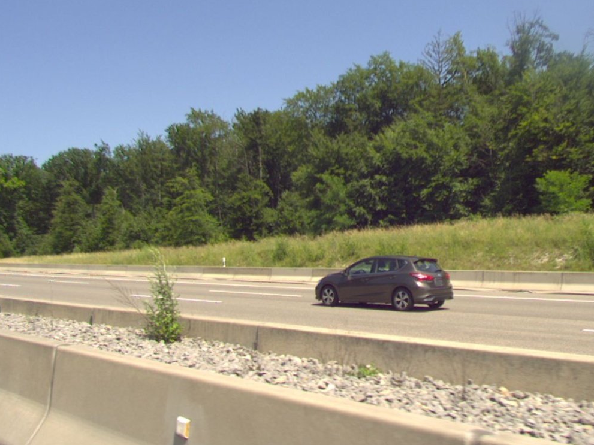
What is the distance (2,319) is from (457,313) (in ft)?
34.7

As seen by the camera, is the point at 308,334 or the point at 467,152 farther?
the point at 467,152

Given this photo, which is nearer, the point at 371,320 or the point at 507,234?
the point at 371,320

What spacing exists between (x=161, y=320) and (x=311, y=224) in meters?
48.0

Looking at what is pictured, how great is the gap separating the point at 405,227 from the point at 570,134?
15.6m

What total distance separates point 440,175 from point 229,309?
1356 inches

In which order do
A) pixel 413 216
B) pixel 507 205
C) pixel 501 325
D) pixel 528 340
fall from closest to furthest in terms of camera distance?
pixel 528 340 → pixel 501 325 → pixel 507 205 → pixel 413 216

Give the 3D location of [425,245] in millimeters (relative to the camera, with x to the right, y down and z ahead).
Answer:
(7511, 1309, 34176)

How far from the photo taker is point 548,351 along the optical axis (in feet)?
28.7

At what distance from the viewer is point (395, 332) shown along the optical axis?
11.6m

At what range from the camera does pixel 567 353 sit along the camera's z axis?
8539 mm

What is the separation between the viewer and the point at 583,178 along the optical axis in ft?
120

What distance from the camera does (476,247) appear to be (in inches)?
1251

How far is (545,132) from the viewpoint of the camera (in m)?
44.3

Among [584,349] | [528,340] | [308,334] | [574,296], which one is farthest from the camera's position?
[574,296]

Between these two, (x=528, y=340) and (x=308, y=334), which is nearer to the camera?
(x=528, y=340)

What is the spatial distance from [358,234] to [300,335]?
35574 millimetres

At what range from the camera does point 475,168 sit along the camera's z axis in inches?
2162

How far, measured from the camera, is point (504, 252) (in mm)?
29827

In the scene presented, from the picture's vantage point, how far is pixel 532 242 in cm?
2958

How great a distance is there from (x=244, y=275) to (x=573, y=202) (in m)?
20.9

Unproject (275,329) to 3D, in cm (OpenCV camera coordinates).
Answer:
(-43, 219, 1261)

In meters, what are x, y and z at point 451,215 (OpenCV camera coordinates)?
(12.75, -0.56, 48.11)
